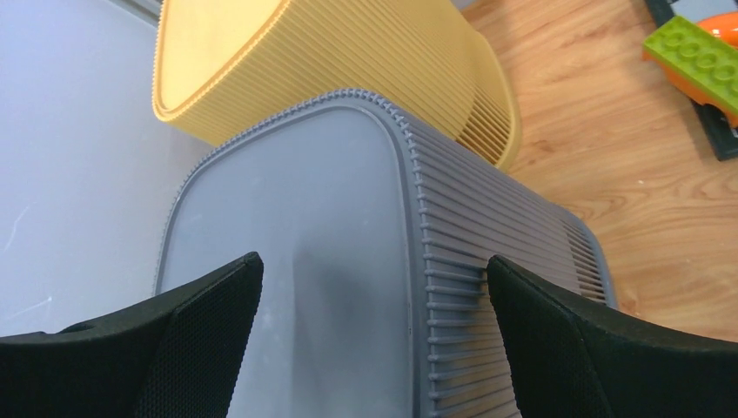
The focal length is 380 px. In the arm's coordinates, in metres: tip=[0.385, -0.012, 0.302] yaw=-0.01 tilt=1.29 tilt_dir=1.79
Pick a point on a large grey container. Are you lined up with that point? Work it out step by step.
Large grey container: pixel (375, 213)
Spot straight below the gripper: (373, 259)
Gap right in the picture ≈ 0.010 m
Gap up in the picture ≈ 0.014 m
Picture right, in the arm's axes = (cos(yaw), sin(yaw)) = (cos(-0.01), sin(-0.01)) = (1.000, -0.010)
Picture up, in the arm's axes = (-sin(yaw), cos(yaw)) = (0.010, 1.000)
Move = gap right × picture right + gap up × picture up = 0.010 × (1.000, -0.010) + 0.014 × (0.010, 1.000) = (0.010, 0.014) m
Goal = tip + move = (0.385, -0.012) + (0.010, 0.014) = (0.395, 0.002) m
Length of the move = √(0.010² + 0.014²) = 0.017 m
Lined up (within 0.02 m)? 0.017 < 0.02, so yes
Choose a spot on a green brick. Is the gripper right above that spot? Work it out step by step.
Green brick: pixel (682, 47)
Spot straight below the gripper: (373, 259)
Gap right in the picture ≈ 0.137 m
Gap up in the picture ≈ 0.199 m
Picture right, in the arm's axes = (cos(yaw), sin(yaw)) = (cos(-0.01), sin(-0.01)) = (1.000, -0.010)
Picture up, in the arm's axes = (-sin(yaw), cos(yaw)) = (0.010, 1.000)
Move = gap right × picture right + gap up × picture up = 0.137 × (1.000, -0.010) + 0.199 × (0.010, 1.000) = (0.139, 0.198) m
Goal = tip + move = (0.385, -0.012) + (0.139, 0.198) = (0.524, 0.186) m
Length of the move = √(0.139² + 0.198²) = 0.242 m
Lined up (within 0.02 m)? 0.242 ≥ 0.02, so no
